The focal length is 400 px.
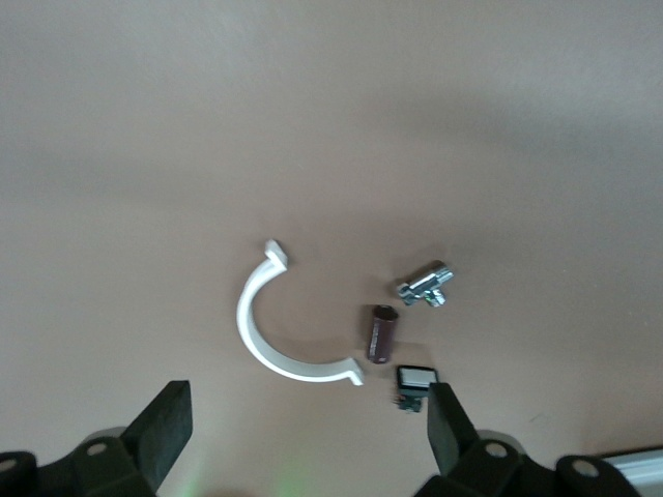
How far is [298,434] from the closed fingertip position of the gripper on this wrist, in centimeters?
42.4

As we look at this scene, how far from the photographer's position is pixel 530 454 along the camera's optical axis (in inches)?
21.72

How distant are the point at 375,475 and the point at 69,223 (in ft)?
1.69

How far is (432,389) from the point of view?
0.15 meters

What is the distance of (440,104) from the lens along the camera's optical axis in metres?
0.36

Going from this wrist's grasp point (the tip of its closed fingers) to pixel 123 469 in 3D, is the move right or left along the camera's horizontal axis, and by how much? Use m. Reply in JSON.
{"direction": "left", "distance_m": 0.040}

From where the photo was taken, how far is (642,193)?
0.39 m

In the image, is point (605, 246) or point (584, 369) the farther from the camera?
point (584, 369)

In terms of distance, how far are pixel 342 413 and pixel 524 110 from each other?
0.41 metres

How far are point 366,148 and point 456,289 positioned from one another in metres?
0.18

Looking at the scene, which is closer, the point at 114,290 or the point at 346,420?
the point at 114,290

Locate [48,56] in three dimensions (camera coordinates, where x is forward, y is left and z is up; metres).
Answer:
(0.351, 0.252, 0.173)

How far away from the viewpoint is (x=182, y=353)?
488 mm

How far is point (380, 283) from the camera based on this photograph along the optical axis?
17.38 inches

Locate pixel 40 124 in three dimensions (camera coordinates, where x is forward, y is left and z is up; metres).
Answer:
(0.376, 0.278, 0.121)

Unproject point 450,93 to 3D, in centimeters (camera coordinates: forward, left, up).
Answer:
(35.8, -10.3, 14.3)

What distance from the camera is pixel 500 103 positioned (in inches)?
14.16

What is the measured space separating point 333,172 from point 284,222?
0.07 meters

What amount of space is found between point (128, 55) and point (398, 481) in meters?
0.62

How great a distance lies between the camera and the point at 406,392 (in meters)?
0.47

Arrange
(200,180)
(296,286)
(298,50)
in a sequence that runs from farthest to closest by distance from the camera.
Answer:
(296,286) → (200,180) → (298,50)

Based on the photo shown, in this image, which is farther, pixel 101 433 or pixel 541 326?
pixel 101 433

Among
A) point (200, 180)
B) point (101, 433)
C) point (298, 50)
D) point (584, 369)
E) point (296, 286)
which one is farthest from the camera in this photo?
point (101, 433)

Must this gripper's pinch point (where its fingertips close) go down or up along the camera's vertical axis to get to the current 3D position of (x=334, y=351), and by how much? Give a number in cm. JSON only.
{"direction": "down", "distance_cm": 5.6}

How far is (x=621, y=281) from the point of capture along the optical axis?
0.43 meters

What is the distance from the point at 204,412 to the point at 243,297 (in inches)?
8.08

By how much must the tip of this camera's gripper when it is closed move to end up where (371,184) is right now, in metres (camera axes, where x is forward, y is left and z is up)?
(0.230, -0.046, 0.129)
